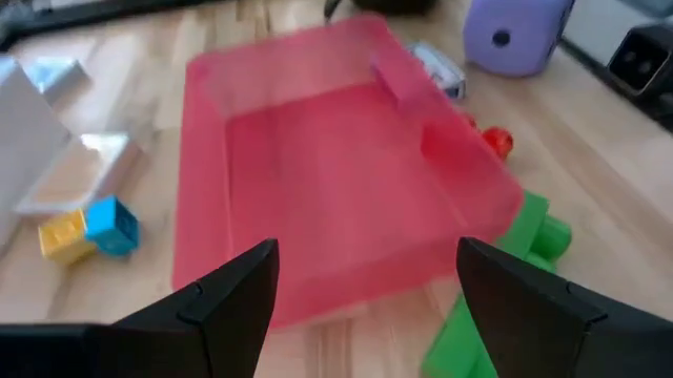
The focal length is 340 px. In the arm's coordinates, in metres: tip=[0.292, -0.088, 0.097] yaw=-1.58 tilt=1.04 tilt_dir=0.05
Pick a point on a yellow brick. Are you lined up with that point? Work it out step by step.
Yellow brick: pixel (66, 247)
Going straight down, the gripper lands at: (377, 351)
Gap right in the image ≈ -0.221 m
Gap up in the image ≈ 0.071 m
Image right, in the arm's axes = (cos(yaw), sin(yaw)) = (cos(-1.58), sin(-1.58)) = (-0.009, -1.000)
Image up, in the arm's axes = (-sin(yaw), cos(yaw)) = (1.000, -0.009)
Move = gap right · image right + gap up · image up = -0.221 · (-0.009, -1.000) + 0.071 · (1.000, -0.009) = (0.073, 0.220) m
Target = tip + move = (0.292, -0.088) + (0.073, 0.220) = (0.365, 0.132) m
Distance to move = √(0.073² + 0.220²) = 0.232 m
Lined up (within 0.02 m)? 0.232 ≥ 0.02, so no
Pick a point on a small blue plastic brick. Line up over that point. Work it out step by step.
Small blue plastic brick: pixel (113, 231)
Going straight down, the gripper lands at: (377, 351)
Gap right in the image ≈ -0.183 m
Gap up in the image ≈ 0.077 m
Image right, in the arm's axes = (cos(yaw), sin(yaw)) = (cos(-1.58), sin(-1.58)) = (-0.009, -1.000)
Image up, in the arm's axes = (-sin(yaw), cos(yaw)) = (1.000, -0.009)
Move = gap right · image right + gap up · image up = -0.183 · (-0.009, -1.000) + 0.077 · (1.000, -0.009) = (0.079, 0.182) m
Target = tip + move = (0.292, -0.088) + (0.079, 0.182) = (0.371, 0.094) m
Distance to move = √(0.079² + 0.182²) = 0.198 m
Lined up before moving (within 0.02 m)? 0.198 ≥ 0.02, so no
